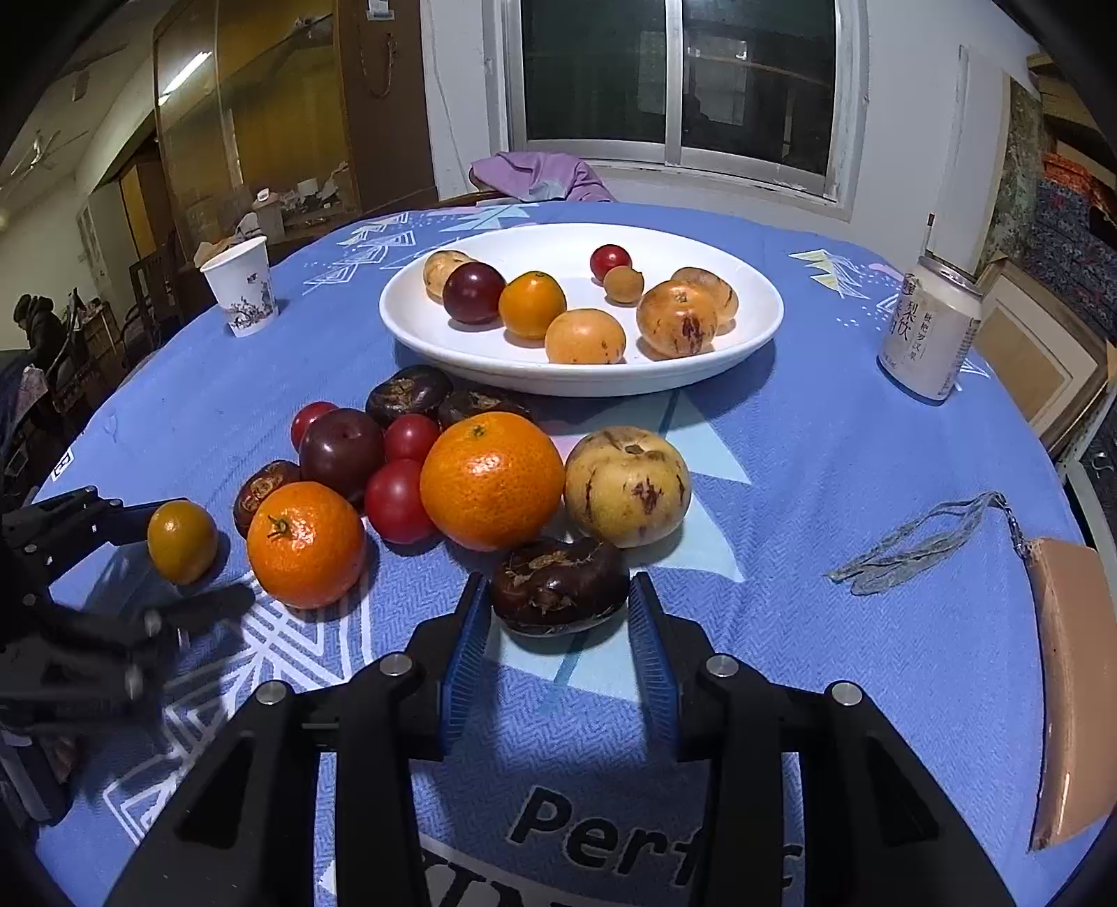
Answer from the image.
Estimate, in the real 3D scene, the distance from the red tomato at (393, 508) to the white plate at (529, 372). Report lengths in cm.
7.4
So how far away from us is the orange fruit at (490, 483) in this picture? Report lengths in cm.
12.3
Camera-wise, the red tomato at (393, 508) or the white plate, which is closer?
red tomato
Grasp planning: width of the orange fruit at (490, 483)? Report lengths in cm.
4.3
